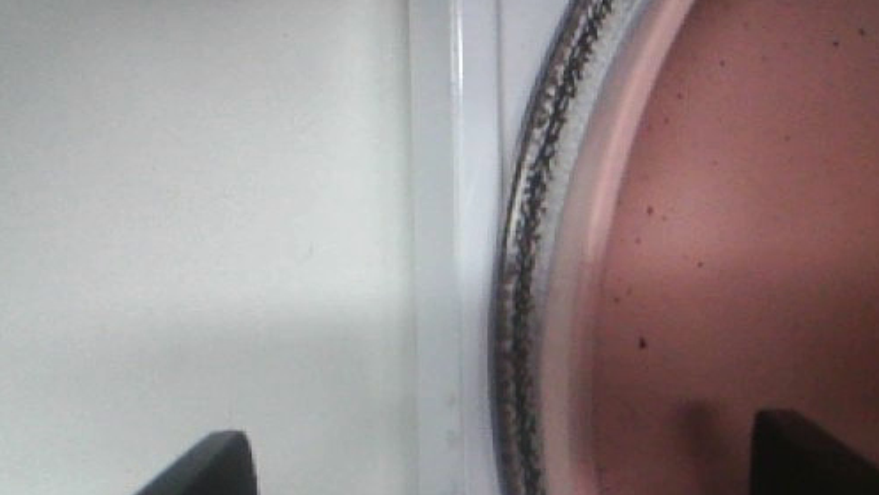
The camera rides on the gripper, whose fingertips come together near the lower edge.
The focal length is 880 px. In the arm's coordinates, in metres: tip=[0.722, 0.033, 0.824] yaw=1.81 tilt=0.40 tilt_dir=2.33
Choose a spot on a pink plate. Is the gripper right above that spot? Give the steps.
Pink plate: at (759, 212)
Where the gripper would land: (363, 338)
Error right in the picture ≈ 0.060 m
Error up in the picture ≈ 0.033 m
Picture right, in the arm's axes = (cos(yaw), sin(yaw)) = (cos(1.81), sin(1.81)) = (-0.237, 0.972)
Picture up, in the arm's axes = (-sin(yaw), cos(yaw)) = (-0.972, -0.237)
Move = error right × picture right + error up × picture up = 0.060 × (-0.237, 0.972) + 0.033 × (-0.972, -0.237) = (-0.046, 0.050) m
New position = tip + move = (0.722, 0.033) + (-0.046, 0.050) = (0.676, 0.083) m
Distance to move = √((-0.046)² + 0.050²) = 0.068 m
Lined up (within 0.02 m)? 0.068 ≥ 0.02, so no
